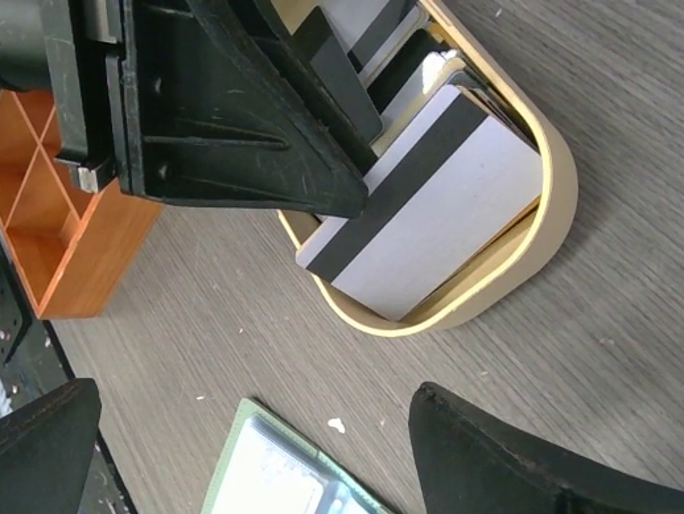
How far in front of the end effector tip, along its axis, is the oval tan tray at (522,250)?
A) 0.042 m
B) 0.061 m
B
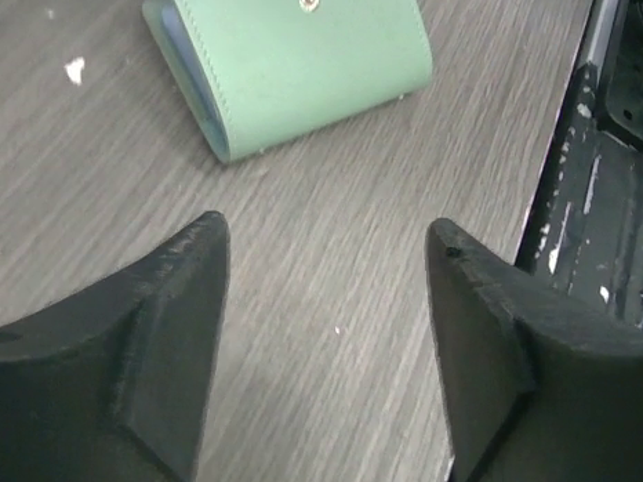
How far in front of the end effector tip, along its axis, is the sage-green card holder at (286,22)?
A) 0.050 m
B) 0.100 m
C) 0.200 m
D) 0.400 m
B
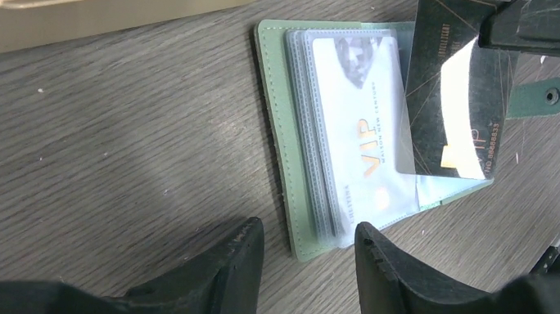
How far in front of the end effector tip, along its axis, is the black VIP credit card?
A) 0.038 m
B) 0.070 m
B
